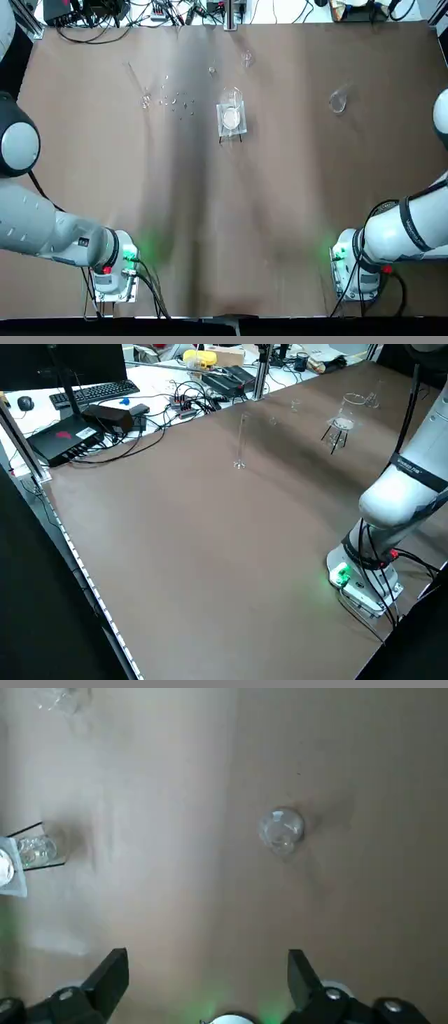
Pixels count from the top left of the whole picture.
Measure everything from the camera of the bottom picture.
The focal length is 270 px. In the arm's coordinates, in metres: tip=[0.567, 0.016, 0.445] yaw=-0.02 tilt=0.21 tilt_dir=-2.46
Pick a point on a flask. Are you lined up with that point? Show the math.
Flask: at (282, 829)
Spot straight below the gripper: (255, 831)
Offset right in the image ≈ 0.056 m
Offset up in the image ≈ 0.006 m
Image right, in the arm's axes = (cos(yaw), sin(yaw)) = (cos(-0.02), sin(-0.02)) = (1.000, -0.020)
Image up, in the arm's axes = (-sin(yaw), cos(yaw)) = (0.020, 1.000)
Move = offset right × image right + offset up × image up = 0.056 × (1.000, -0.020) + 0.006 × (0.020, 1.000) = (0.056, 0.005) m
Goal = tip + move = (0.567, 0.016) + (0.056, 0.005) = (0.623, 0.021) m
Distance to move = √(0.056² + 0.005²) = 0.056 m
Lined up (within 0.02 m)? 0.056 ≥ 0.02, so no
